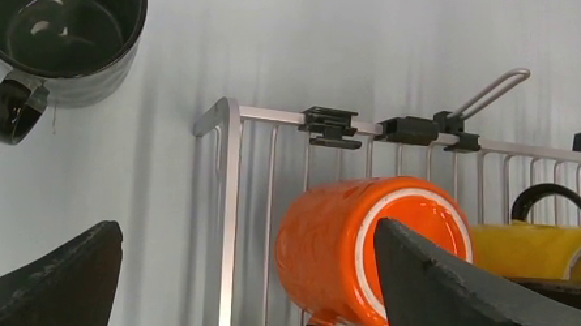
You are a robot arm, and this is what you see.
On screen, relative to the dish rack @ column 261, row 157, is the orange cup @ column 324, row 251 up or down?
Options: up | down
down
In this photo, is the orange cup @ column 324, row 251 on the left or the right side of the gripper?
Options: right | left
right
